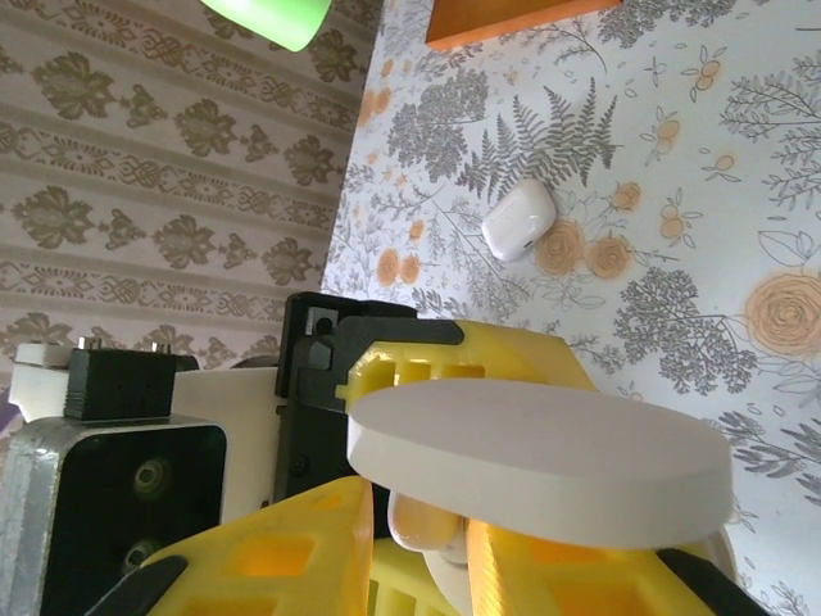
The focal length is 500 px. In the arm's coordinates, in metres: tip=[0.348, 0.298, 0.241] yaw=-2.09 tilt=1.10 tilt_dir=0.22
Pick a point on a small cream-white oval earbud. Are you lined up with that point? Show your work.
Small cream-white oval earbud: at (423, 526)
Going straight down, the gripper lands at: (420, 498)
Offset right in the picture: about -0.001 m
Offset up in the picture: about -0.005 m
Picture right, in the arm's axes = (cos(yaw), sin(yaw)) = (cos(-2.09), sin(-2.09)) = (-0.496, -0.868)
Picture up, in the arm's axes = (-sin(yaw), cos(yaw)) = (0.868, -0.496)
Move = offset right * picture right + offset up * picture up = -0.001 * (-0.496, -0.868) + (-0.005) * (0.868, -0.496) = (-0.004, 0.003) m
Target = tip + move = (0.348, 0.298) + (-0.004, 0.003) = (0.344, 0.301) m
Distance to move = sqrt((-0.004)^2 + 0.003^2) = 0.005 m
Lined up (within 0.02 m)? 0.005 < 0.02, so yes
